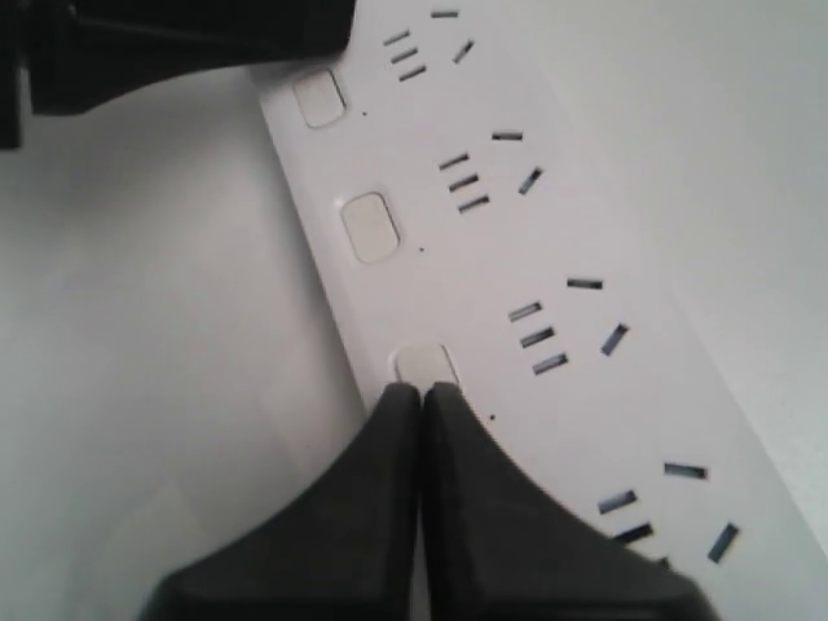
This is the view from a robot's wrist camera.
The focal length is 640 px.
(1) From fingertips to the switch, what's the distance?
Solution: about 1.1 in
